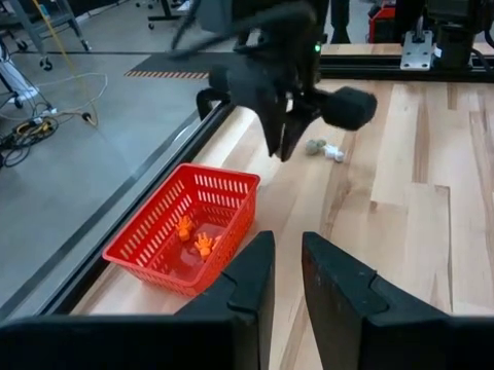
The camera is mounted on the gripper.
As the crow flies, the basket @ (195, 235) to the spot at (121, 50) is 13.1 feet.
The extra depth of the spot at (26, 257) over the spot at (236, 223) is 4.2 feet.
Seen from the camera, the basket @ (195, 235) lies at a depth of 1.3 feet.
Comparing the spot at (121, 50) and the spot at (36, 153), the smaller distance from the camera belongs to the spot at (36, 153).
